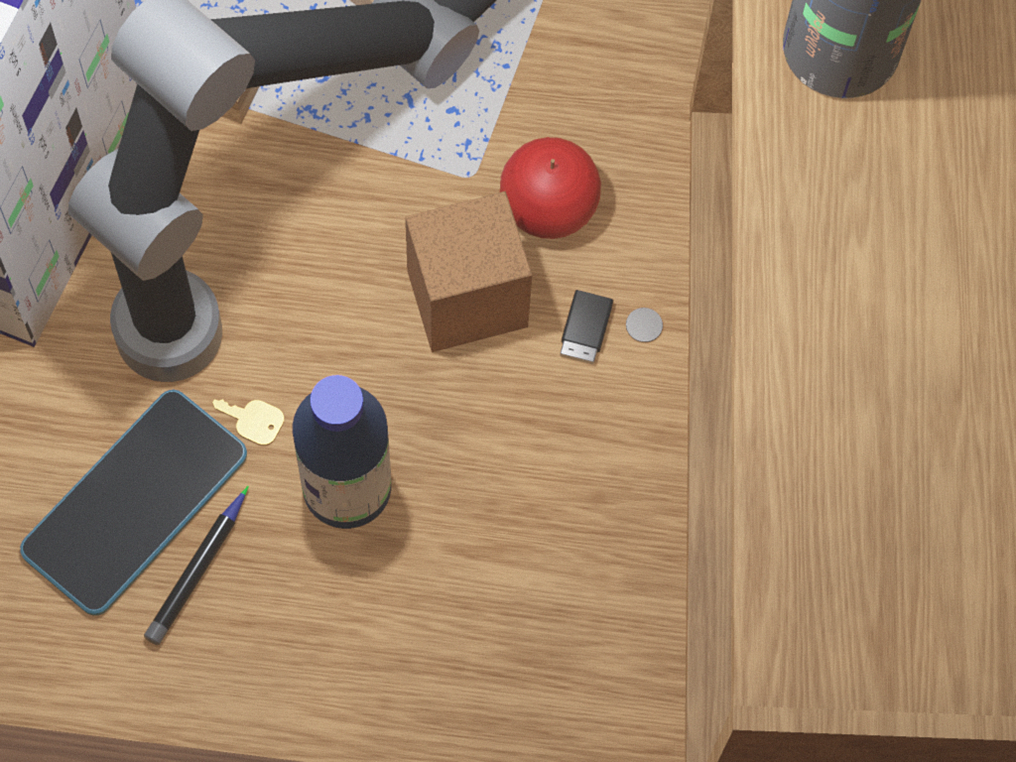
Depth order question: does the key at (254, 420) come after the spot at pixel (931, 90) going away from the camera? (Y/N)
Y.
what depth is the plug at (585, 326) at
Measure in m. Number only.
1.61
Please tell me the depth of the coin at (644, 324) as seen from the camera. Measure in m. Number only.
1.62
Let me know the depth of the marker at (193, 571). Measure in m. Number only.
1.54
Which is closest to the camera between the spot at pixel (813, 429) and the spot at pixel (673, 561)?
spot at pixel (813, 429)
